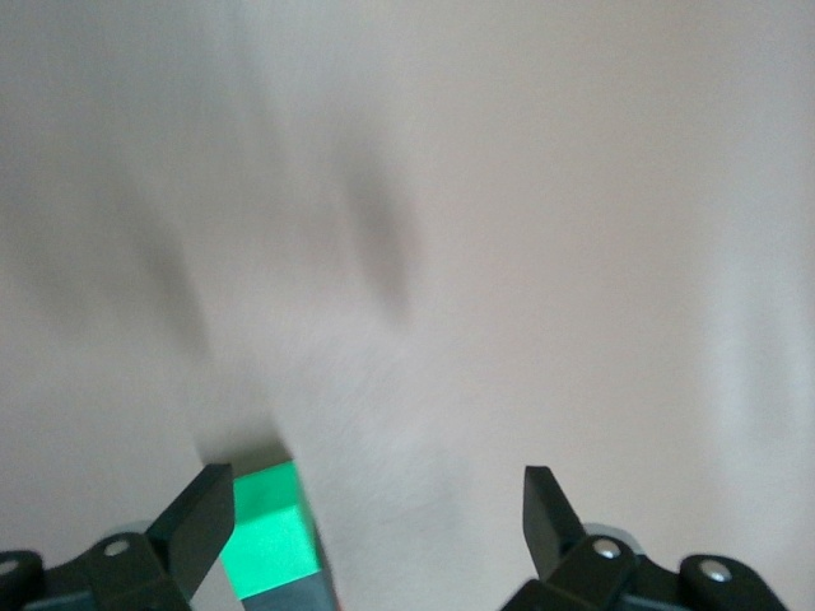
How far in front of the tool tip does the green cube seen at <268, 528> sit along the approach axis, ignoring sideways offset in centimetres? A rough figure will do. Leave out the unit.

3

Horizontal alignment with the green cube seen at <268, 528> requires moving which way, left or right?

left

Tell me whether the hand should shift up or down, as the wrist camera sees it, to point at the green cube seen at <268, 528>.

down

